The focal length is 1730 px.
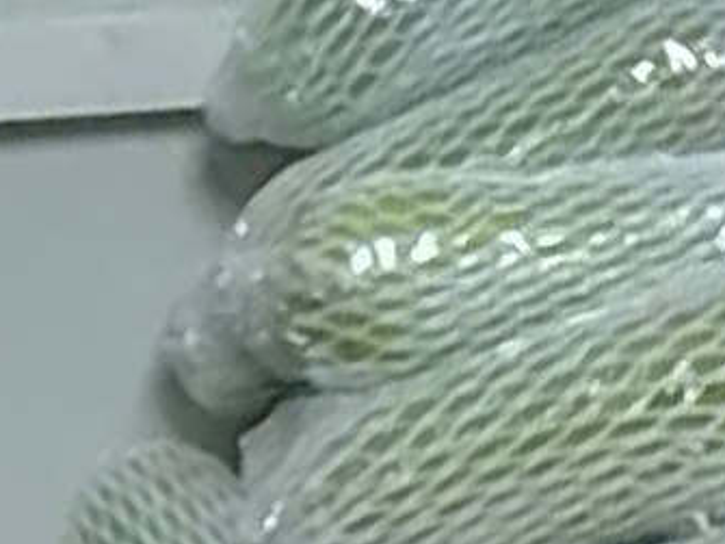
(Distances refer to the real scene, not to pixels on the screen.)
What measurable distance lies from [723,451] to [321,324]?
0.137 metres

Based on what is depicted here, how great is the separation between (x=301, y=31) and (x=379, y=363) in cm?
15.7

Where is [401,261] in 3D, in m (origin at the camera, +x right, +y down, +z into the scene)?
(0.013, -0.004, 0.565)

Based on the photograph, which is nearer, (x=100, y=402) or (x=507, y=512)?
(x=507, y=512)

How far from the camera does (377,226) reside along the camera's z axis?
1.850 ft

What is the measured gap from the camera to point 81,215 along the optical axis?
32.81 inches

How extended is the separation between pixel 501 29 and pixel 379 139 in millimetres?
65

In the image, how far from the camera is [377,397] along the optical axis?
548mm

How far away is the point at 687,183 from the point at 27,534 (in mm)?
613

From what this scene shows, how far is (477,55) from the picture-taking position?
66.7 cm

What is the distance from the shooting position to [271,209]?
0.670m

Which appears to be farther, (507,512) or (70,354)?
(70,354)

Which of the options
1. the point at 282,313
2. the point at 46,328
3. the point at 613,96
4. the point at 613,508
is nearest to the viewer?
the point at 613,508

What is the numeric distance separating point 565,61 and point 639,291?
0.127m

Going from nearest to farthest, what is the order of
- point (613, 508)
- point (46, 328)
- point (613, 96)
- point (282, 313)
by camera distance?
point (613, 508), point (282, 313), point (613, 96), point (46, 328)

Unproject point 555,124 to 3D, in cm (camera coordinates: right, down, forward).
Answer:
(7.1, -5.5, 63.7)

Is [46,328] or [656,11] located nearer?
[656,11]

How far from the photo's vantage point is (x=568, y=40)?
668mm

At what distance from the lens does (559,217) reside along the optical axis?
0.568 m

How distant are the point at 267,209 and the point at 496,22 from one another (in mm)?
114

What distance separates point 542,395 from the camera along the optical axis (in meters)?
0.520

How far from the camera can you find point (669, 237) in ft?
1.882

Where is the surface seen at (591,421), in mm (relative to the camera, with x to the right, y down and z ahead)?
(69, 45, 515)
